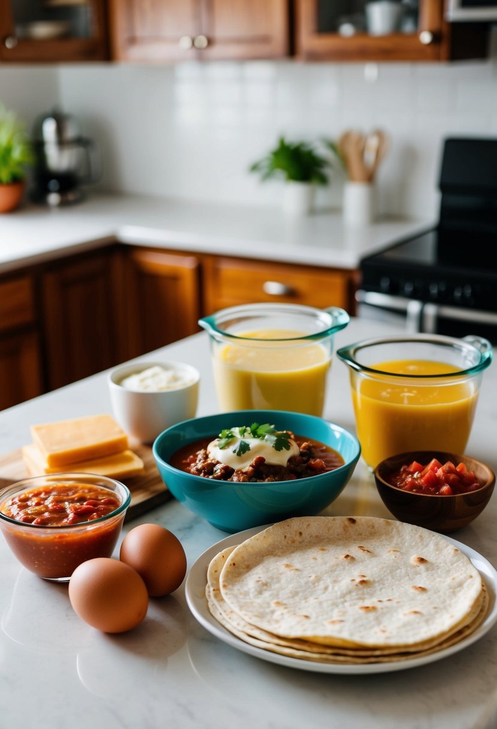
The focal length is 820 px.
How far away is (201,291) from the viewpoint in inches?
119

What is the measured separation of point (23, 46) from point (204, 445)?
8.09 feet

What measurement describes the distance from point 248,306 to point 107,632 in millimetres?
768

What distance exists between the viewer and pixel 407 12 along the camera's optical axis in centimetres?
263

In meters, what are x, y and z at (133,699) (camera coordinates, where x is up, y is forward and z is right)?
(-0.32, 0.79, -0.11)

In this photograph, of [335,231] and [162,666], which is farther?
[335,231]

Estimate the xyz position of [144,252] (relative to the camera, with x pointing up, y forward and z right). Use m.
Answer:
(0.42, 3.10, -0.39)

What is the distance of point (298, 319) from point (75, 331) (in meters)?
1.76

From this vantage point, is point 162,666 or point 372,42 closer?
point 162,666

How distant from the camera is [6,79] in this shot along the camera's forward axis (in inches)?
143

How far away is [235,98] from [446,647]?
3.02 metres

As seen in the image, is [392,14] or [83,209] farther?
[83,209]

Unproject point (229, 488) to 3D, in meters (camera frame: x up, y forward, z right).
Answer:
(-0.15, 1.01, -0.02)

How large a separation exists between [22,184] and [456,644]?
3074 millimetres

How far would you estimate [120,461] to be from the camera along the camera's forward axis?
48.0 inches

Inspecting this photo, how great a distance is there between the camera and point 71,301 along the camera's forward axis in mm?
3025

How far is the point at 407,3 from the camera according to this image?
8.61 feet

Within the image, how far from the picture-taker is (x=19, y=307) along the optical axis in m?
2.79

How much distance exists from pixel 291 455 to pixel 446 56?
1.94 metres

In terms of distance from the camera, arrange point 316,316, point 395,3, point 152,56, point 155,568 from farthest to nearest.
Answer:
point 152,56 → point 395,3 → point 316,316 → point 155,568

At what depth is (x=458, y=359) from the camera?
4.40 ft

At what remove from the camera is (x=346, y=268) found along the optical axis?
267 cm

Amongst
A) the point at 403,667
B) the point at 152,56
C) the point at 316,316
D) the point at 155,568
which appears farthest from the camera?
the point at 152,56
